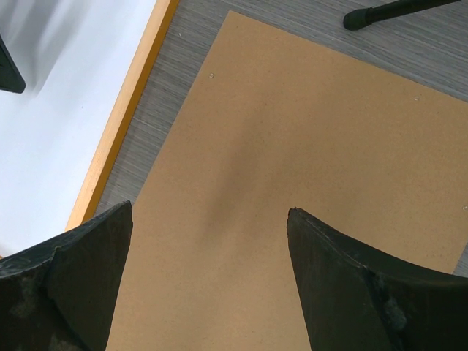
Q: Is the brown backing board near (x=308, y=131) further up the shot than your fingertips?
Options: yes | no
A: yes
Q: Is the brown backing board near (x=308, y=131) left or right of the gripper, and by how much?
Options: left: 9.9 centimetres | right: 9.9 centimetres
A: right: 9.9 centimetres
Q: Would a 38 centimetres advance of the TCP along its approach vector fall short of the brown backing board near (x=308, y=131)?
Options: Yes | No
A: No
